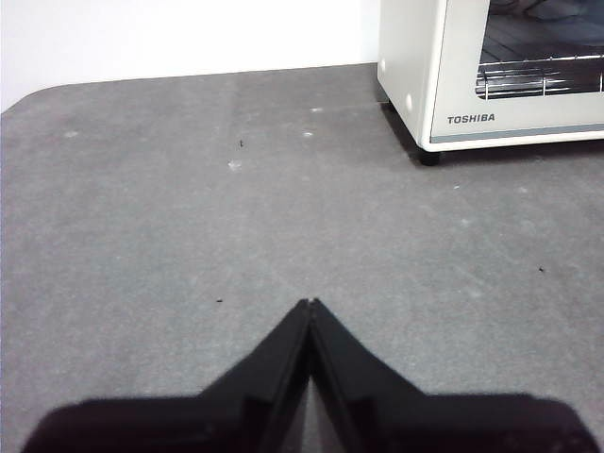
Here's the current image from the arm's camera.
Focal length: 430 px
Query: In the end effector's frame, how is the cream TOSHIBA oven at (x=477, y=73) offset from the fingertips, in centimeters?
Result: You'd move 13.3 centimeters to the right, 6.6 centimeters up and 26.1 centimeters forward.
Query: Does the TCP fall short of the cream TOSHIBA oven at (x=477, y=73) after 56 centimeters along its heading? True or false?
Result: False
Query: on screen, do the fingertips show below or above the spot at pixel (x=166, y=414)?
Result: In the image, the fingertips are above the spot at pixel (x=166, y=414).
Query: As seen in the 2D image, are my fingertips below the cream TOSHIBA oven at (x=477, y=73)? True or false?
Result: True.
